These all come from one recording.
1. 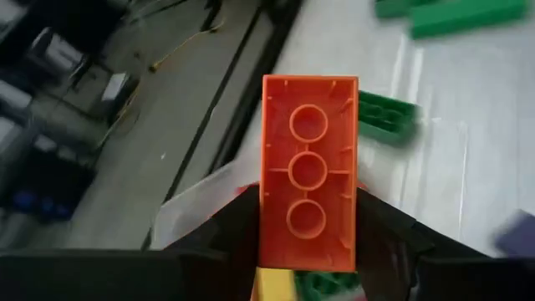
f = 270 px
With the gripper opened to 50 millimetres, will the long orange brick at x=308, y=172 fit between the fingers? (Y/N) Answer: Y
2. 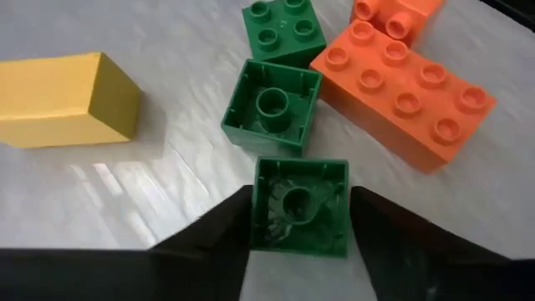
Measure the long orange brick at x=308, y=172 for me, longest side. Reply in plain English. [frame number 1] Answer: About 65 millimetres, I think.
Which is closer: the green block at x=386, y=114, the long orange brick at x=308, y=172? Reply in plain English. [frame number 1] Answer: The long orange brick is closer to the camera.
